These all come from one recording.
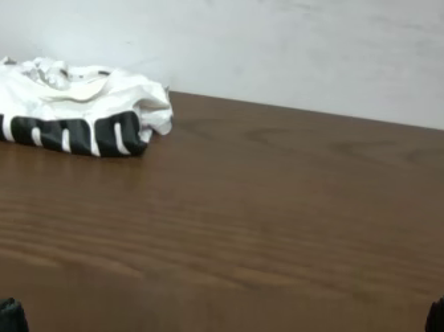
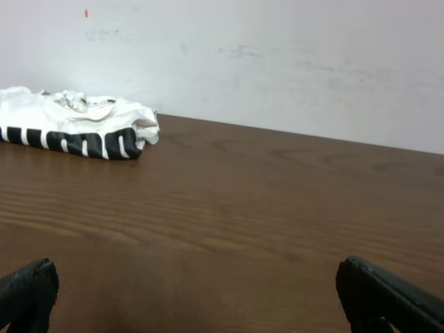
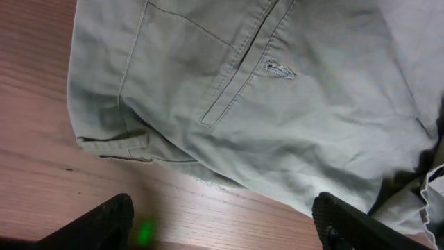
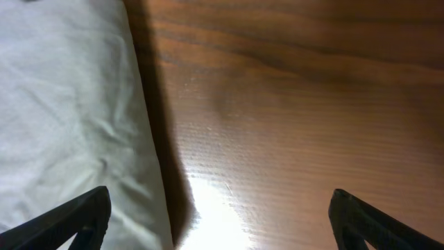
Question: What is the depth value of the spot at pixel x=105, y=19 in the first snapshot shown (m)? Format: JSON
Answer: {"result_m": 0.568}

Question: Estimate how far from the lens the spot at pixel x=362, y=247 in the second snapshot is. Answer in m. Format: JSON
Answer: {"result_m": 0.379}

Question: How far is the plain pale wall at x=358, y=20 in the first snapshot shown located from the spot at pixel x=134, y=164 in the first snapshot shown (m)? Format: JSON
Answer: {"result_m": 0.345}

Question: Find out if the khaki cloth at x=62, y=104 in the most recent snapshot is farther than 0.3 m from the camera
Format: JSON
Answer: {"result": false}

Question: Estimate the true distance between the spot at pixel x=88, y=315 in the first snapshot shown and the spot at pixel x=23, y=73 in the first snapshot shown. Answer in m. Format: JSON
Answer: {"result_m": 0.334}

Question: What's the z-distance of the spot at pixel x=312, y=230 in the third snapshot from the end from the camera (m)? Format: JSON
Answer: {"result_m": 0.387}

